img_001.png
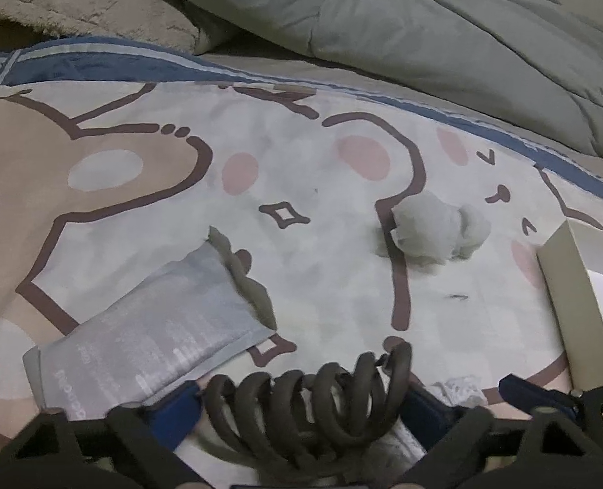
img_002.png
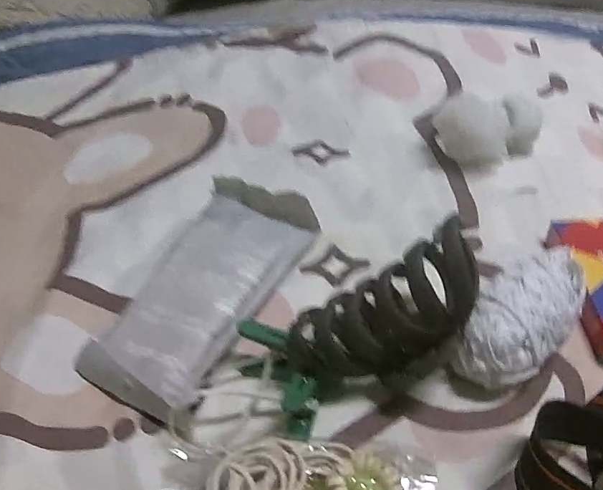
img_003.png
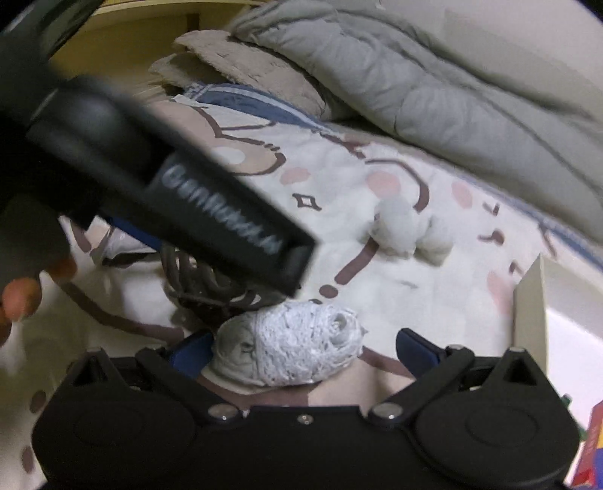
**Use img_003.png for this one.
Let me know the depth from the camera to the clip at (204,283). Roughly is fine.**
Approx. 6 inches

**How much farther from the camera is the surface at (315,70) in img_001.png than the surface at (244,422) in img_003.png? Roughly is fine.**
16 inches

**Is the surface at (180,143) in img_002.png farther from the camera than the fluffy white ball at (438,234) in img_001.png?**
Yes

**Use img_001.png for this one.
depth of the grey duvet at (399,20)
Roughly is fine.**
Approx. 17 inches

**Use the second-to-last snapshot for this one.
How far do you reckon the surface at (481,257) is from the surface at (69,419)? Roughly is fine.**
Approx. 9 inches

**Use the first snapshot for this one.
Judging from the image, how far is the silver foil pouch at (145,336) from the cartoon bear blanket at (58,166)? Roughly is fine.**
Approx. 7 inches

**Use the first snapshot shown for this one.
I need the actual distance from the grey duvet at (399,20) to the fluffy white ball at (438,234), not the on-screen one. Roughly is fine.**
Approx. 15 inches

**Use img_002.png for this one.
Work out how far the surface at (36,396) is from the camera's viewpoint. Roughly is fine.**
Approx. 9 inches

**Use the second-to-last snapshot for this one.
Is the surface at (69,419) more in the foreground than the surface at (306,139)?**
Yes

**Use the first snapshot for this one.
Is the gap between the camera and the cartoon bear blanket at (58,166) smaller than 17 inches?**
Yes

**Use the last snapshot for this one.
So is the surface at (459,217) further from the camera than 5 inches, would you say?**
Yes

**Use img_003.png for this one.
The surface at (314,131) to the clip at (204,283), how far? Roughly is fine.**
Approx. 13 inches

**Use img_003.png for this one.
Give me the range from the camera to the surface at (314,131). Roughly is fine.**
Approx. 15 inches

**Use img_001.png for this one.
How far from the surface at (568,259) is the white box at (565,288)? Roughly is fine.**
Approx. 1 inch

